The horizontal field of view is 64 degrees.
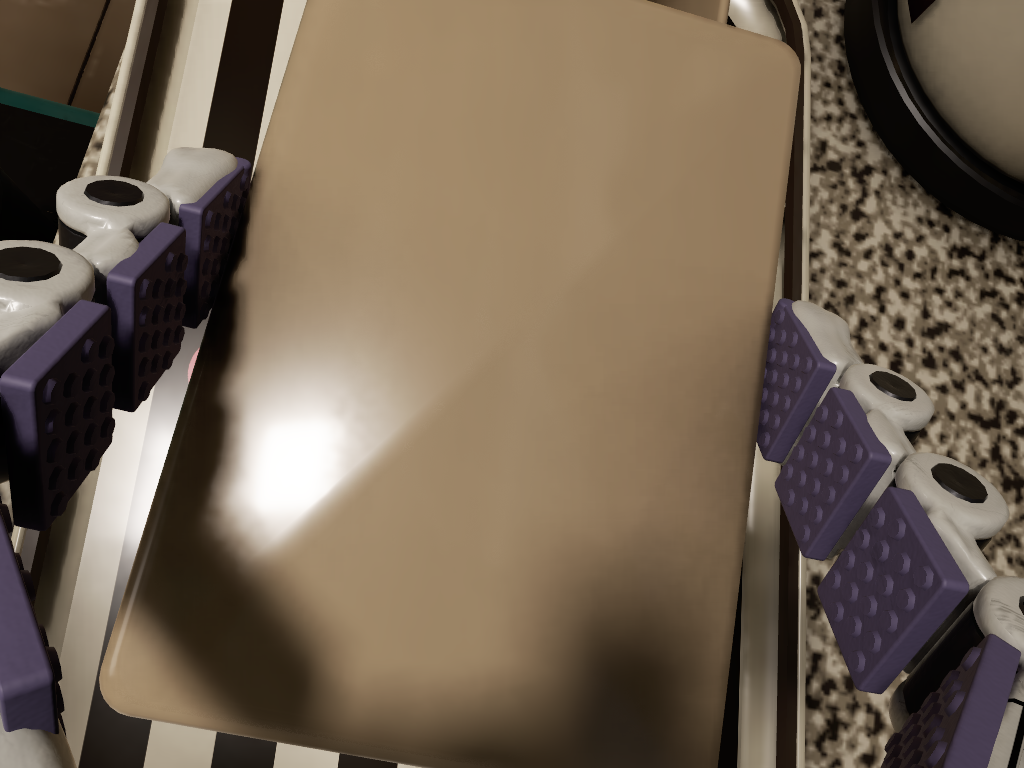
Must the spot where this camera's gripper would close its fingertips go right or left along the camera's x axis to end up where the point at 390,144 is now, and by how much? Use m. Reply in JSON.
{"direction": "left", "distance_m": 0.022}

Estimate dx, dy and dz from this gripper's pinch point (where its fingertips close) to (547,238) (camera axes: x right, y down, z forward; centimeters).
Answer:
(0.7, -1.2, 0.1)

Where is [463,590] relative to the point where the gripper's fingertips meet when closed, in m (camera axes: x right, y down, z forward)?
(-0.008, 0.049, -0.016)

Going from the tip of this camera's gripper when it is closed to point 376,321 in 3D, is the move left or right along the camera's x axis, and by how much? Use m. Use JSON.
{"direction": "left", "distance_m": 0.023}

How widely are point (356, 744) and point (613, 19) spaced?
0.14 meters

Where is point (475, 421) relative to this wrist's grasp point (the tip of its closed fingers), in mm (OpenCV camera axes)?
(-6, 21, -9)

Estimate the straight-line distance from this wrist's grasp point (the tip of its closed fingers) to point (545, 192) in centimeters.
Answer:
2.2

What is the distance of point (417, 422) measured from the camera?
13.8 cm

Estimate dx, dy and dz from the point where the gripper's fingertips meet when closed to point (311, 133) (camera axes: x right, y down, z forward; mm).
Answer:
(-36, -30, -2)

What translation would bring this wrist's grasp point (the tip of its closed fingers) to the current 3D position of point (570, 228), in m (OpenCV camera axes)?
(0.011, -0.014, 0.002)

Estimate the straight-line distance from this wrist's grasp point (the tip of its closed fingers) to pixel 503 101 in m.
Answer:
0.04

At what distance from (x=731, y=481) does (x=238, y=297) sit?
9.1cm

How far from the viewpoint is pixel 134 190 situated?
120mm

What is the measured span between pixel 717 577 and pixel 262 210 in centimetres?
10.1

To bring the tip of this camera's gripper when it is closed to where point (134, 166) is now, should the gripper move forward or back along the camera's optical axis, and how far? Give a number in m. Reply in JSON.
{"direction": "forward", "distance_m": 0.128}

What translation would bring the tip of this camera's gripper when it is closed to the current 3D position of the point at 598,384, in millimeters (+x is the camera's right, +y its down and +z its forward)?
(16, 15, -4)

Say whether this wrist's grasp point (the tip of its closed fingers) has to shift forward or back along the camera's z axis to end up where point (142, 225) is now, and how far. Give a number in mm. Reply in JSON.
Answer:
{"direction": "back", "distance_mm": 33}

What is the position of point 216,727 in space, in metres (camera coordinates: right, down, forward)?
(-0.045, 0.052, 0.123)

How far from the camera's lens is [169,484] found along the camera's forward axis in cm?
12.9

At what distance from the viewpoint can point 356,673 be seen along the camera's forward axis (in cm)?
12.8
